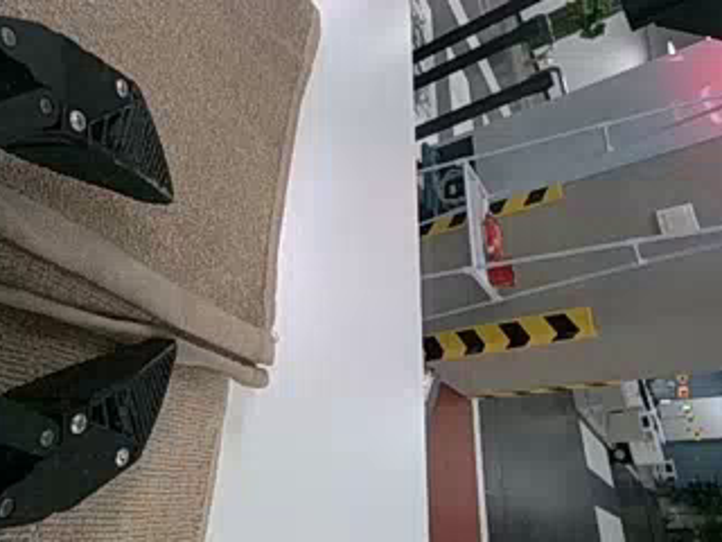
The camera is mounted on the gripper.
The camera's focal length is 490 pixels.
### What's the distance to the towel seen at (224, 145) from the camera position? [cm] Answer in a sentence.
From where the picture was taken, the towel seen at (224, 145) is about 25.3 centimetres away.

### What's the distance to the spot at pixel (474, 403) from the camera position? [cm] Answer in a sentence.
From where the picture was taken, the spot at pixel (474, 403) is about 291.7 centimetres away.

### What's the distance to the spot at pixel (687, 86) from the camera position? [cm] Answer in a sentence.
From where the picture was taken, the spot at pixel (687, 86) is about 209.8 centimetres away.

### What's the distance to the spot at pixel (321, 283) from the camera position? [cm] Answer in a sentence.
From where the picture was taken, the spot at pixel (321, 283) is about 32.8 centimetres away.

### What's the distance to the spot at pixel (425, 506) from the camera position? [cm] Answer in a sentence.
From where the picture was taken, the spot at pixel (425, 506) is about 37.3 centimetres away.

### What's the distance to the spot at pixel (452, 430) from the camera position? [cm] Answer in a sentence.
From where the picture was taken, the spot at pixel (452, 430) is about 262.0 centimetres away.

